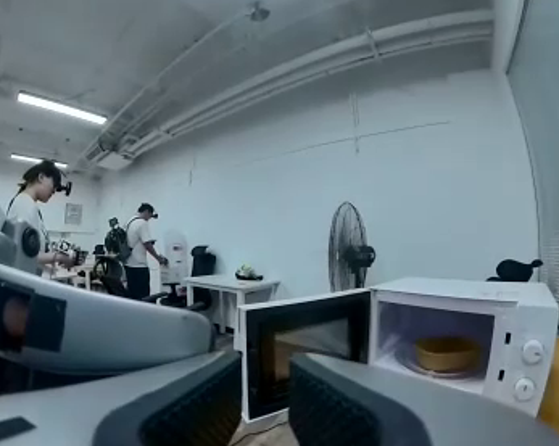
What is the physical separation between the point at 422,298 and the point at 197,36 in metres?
3.229

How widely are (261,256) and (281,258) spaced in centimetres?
25.2

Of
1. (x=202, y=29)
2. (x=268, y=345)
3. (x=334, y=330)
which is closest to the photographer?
(x=268, y=345)

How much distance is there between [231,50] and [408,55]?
189.6cm

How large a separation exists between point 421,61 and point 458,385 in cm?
262.6

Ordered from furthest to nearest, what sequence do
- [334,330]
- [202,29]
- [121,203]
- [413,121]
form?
[121,203]
[202,29]
[413,121]
[334,330]

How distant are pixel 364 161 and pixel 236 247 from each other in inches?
67.65

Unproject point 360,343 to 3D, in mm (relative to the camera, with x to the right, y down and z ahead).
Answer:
(209, 310, 573)

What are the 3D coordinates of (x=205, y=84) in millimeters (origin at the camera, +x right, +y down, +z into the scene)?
(-1006, -1917, 3015)

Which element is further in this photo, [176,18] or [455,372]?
[176,18]

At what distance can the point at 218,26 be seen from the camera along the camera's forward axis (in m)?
1.743

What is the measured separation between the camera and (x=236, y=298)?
8.897 feet

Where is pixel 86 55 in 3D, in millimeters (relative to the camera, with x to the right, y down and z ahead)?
(-2490, -2215, 2284)

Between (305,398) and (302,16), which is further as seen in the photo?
(302,16)

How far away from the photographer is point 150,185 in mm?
4132

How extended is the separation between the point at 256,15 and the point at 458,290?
2.101 metres

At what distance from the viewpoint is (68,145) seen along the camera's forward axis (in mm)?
4114

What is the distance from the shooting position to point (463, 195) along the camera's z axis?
1640mm

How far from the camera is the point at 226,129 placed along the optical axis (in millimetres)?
3178

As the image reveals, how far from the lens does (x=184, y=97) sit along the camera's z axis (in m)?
3.264

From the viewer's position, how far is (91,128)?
3659 mm

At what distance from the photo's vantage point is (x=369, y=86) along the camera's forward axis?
2193mm

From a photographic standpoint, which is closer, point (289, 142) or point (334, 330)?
point (334, 330)
